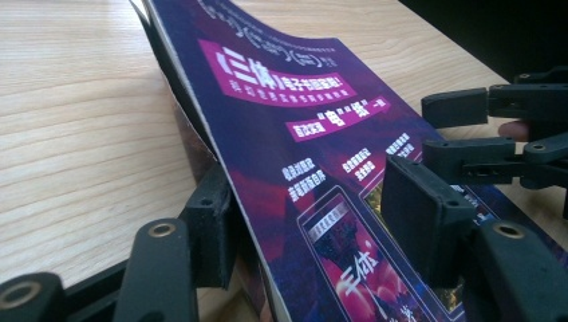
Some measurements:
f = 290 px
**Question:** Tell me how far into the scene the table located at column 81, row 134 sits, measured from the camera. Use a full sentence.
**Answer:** The distance between the lens and the table located at column 81, row 134 is 124 mm.

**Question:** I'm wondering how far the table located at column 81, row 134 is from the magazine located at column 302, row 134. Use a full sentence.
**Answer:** The distance from the magazine located at column 302, row 134 to the table located at column 81, row 134 is 100 mm.

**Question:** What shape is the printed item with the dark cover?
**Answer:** It is rectangular and thin.

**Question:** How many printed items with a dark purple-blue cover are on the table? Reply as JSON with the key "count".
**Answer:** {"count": 1}

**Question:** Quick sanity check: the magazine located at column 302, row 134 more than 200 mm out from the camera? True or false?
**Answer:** False.

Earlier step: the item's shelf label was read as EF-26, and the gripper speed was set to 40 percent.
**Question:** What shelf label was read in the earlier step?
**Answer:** EF-26

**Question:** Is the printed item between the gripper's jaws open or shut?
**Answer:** It is shut, with its cover facing up.

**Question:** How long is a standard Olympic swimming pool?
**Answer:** 50 metres

